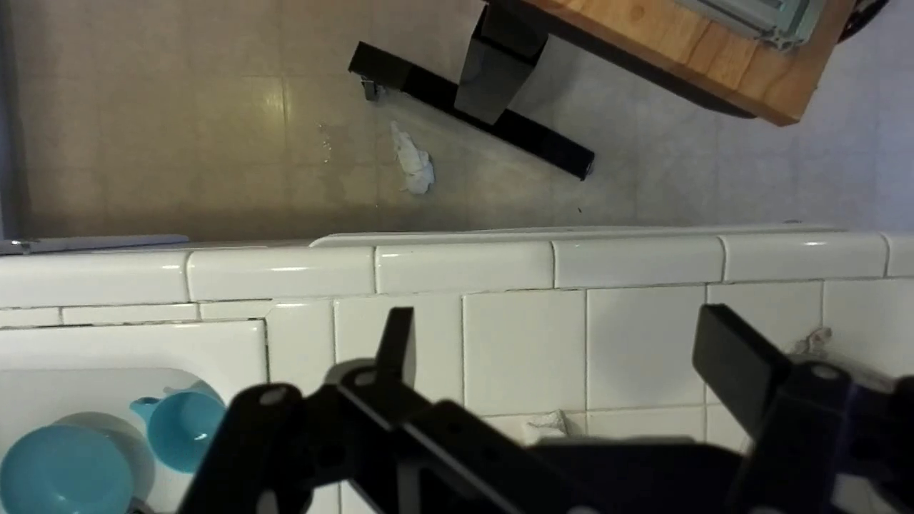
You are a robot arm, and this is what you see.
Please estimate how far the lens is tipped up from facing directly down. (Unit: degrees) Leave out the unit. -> 4
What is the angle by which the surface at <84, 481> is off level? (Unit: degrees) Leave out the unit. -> 2
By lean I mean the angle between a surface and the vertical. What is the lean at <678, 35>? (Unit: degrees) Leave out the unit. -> 86
